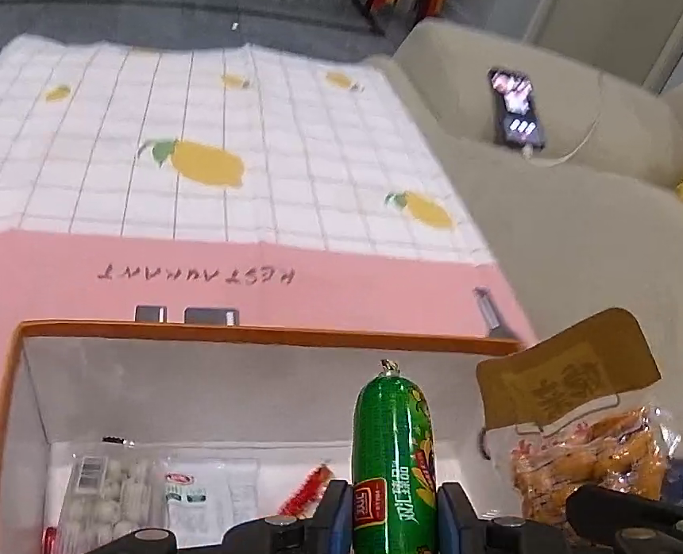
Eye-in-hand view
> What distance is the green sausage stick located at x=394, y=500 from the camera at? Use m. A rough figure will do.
0.13
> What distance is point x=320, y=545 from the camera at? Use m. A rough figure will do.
0.10
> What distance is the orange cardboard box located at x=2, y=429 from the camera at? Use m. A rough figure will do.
0.23
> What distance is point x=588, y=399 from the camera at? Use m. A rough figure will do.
0.18
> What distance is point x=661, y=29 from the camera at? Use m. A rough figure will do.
2.39
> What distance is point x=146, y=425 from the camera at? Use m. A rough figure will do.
0.34
